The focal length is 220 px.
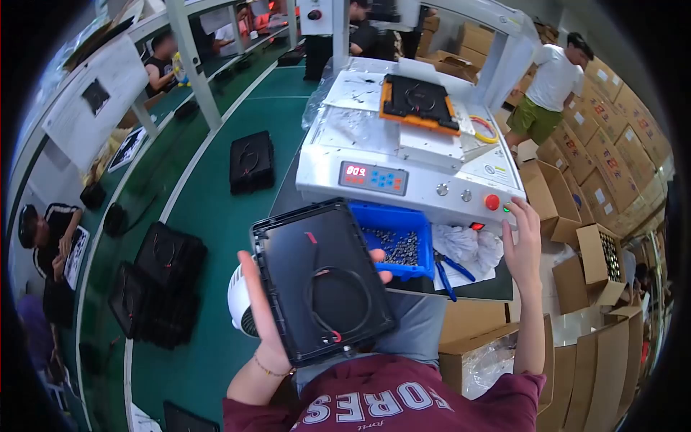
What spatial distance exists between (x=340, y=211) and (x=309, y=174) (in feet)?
0.51

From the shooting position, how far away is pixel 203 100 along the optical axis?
550 millimetres

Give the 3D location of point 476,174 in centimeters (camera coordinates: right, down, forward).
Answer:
(24.8, -10.3, 35.6)

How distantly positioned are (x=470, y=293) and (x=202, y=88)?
0.96m

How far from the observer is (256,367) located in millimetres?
228

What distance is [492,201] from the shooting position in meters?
0.33

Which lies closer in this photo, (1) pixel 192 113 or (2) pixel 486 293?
(2) pixel 486 293

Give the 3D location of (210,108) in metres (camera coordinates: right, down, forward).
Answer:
(-0.480, -0.433, 0.594)

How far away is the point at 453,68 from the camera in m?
1.69

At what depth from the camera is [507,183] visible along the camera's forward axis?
352 mm

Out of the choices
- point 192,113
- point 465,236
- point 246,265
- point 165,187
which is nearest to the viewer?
point 246,265

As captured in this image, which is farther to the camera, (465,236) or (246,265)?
(465,236)

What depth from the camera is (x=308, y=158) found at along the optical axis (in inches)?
14.56

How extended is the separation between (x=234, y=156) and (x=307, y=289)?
500 millimetres

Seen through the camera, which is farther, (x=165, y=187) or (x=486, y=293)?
(x=165, y=187)

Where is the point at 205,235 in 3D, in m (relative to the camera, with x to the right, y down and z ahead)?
(-0.343, 0.015, 0.468)

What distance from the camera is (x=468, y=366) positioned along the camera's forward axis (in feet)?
1.87

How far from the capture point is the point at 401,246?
17.58 inches

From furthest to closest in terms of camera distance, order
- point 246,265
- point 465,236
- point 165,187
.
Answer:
point 165,187 → point 465,236 → point 246,265

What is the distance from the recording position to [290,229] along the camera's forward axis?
0.24 m

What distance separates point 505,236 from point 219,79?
1.58m

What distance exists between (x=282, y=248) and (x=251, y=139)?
49.3 centimetres

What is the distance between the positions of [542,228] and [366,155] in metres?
1.71
